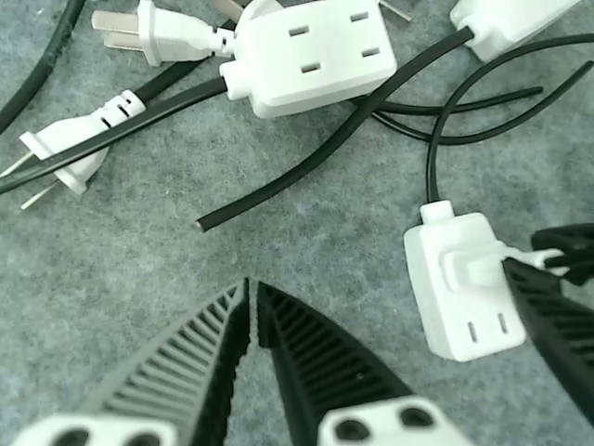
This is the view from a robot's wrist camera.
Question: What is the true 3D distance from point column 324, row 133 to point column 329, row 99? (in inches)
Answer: 0.9 in

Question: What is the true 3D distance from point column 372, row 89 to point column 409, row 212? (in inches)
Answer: 2.0 in

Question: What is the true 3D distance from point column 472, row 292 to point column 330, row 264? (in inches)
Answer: 2.0 in

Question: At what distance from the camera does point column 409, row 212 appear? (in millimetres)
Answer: 168 mm

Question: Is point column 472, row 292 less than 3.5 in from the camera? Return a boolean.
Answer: false

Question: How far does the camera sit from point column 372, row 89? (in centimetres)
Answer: 15.1 cm

